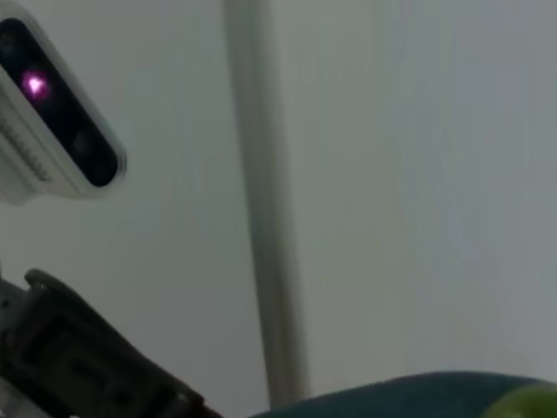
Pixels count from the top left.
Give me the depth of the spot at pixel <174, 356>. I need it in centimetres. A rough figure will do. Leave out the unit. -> 139
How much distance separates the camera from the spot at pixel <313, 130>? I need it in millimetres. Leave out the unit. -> 1010
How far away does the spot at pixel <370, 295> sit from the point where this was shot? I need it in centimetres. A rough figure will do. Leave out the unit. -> 95
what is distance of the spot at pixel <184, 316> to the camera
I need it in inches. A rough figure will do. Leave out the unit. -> 54
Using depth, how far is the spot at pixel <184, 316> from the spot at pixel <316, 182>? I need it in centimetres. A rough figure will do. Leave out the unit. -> 42
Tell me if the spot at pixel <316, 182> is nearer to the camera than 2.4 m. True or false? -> true
